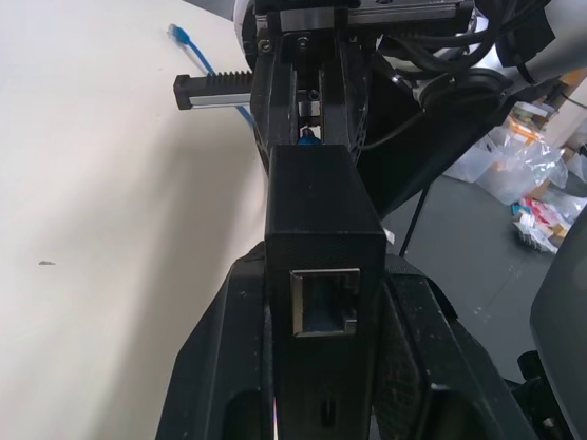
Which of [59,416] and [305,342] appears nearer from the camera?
[305,342]

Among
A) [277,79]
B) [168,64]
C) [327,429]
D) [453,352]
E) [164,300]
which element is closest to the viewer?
[453,352]

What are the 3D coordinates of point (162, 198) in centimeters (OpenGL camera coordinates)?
(-8.3, 1.3, -26.0)

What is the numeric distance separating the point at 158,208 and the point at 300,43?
146 millimetres

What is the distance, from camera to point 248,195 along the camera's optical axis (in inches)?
11.98

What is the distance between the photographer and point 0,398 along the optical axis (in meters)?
0.15

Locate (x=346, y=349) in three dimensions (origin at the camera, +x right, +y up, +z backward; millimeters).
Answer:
(10, -24, -77)

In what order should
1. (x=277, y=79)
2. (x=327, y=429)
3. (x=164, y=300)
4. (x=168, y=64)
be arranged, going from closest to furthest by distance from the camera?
1. (x=327, y=429)
2. (x=277, y=79)
3. (x=164, y=300)
4. (x=168, y=64)

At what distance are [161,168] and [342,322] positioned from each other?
0.23 m

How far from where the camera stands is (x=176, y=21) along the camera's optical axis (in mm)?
507

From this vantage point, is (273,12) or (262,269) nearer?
(262,269)

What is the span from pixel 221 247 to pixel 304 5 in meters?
0.15

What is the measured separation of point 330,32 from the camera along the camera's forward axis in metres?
0.15

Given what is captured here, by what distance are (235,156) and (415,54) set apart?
17.9cm

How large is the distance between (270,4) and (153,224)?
0.479 ft

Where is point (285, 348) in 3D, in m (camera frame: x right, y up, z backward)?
(-0.002, -0.024, -0.078)

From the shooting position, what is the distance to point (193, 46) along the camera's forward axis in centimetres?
46.8

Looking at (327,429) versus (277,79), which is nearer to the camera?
(327,429)

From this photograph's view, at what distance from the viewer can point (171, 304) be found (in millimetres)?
209

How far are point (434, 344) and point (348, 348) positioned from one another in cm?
1.9

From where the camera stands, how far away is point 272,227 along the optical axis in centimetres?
7.3

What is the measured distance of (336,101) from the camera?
13.0cm

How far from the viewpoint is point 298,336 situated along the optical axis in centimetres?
7.7
